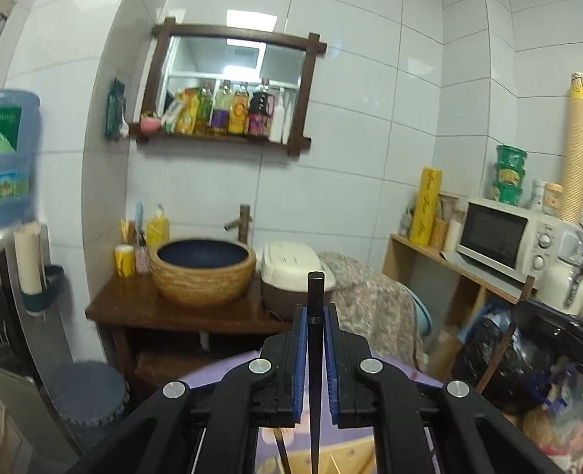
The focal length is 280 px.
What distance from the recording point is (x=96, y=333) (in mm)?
784

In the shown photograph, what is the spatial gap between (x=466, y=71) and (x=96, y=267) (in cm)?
184.3

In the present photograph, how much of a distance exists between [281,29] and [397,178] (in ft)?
3.062

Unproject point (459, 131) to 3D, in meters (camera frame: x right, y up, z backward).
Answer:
(0.814, 0.528, -1.121)

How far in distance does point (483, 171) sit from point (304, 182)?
0.816 metres

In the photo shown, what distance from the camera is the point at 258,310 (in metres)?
0.896

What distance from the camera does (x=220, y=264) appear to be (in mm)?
1051

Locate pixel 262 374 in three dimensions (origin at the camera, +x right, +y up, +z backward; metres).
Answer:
(-0.009, -0.040, -0.073)

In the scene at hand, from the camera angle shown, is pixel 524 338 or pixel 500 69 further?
pixel 500 69

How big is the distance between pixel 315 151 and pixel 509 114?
99.7cm

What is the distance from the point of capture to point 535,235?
0.650 metres

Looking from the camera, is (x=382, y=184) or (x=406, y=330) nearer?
(x=406, y=330)

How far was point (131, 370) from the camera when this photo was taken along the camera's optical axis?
0.798m

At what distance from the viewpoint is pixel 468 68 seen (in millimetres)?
1003

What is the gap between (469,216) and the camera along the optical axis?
3.192 feet

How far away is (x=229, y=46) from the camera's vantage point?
99.9cm

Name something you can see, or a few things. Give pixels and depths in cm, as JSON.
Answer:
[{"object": "purple-covered table", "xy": [213, 374], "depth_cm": 55.6}]

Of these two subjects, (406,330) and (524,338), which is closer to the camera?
(524,338)
